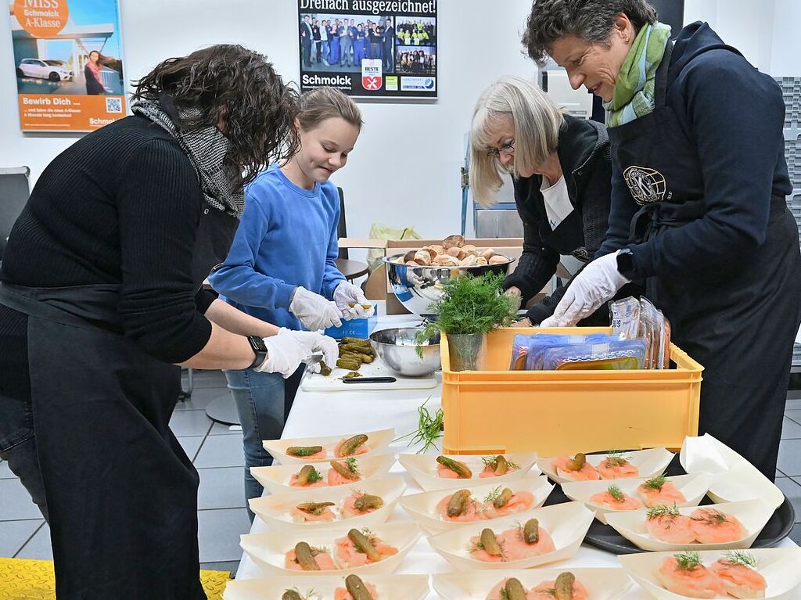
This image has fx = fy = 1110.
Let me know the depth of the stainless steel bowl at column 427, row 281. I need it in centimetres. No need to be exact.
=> The depth is 255 centimetres.
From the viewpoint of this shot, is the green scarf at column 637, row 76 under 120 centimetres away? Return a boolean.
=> False
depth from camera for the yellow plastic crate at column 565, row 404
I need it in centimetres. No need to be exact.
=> Looks like 187 centimetres.
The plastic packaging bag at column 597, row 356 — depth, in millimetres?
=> Close to 1882 millimetres.
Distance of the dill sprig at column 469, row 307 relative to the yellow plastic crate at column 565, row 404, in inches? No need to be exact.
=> Roughly 12 inches.
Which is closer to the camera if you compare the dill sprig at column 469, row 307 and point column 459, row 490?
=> I'd say point column 459, row 490.
